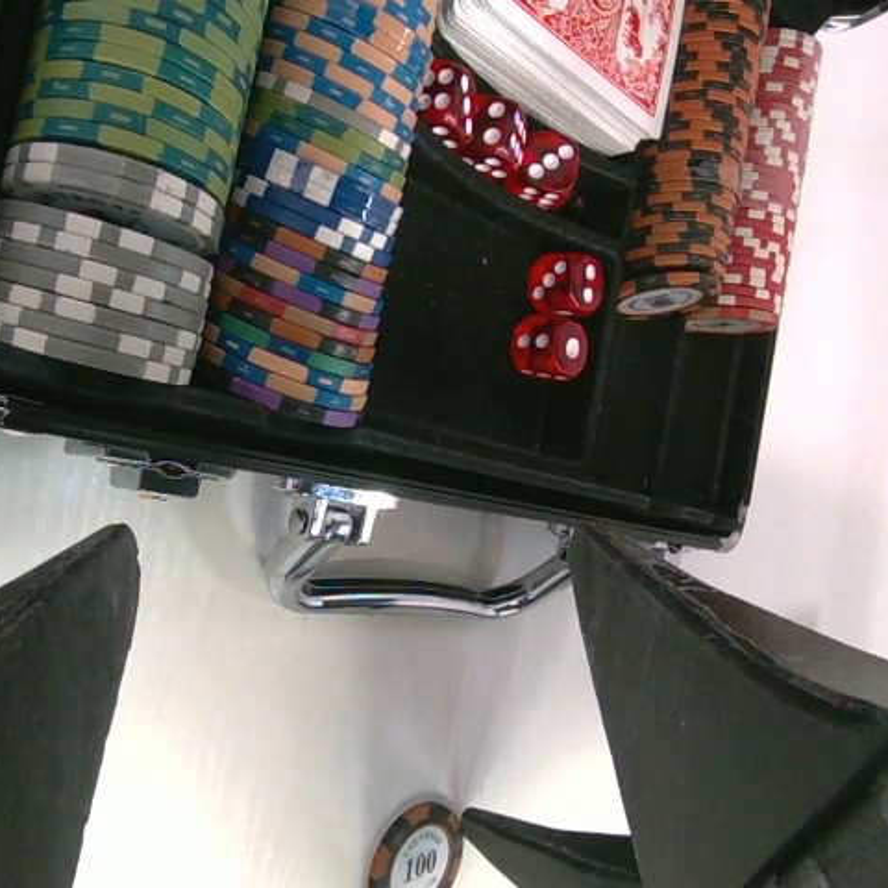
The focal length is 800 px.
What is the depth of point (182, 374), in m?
0.14
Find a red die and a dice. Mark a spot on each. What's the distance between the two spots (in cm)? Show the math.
Red die: at (568, 272), depth: about 24.8 cm
Dice: at (546, 337), depth: about 24.6 cm
Offset across the image: about 2.2 cm
Depth offset = 24.8 - 24.6 = 0.2 cm
Distance = sqrt(offset across the image^2 + depth offset^2) = sqrt(2.2^2 + 0.2^2) = 2.2 cm
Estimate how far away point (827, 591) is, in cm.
46.8
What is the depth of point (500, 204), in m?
0.23
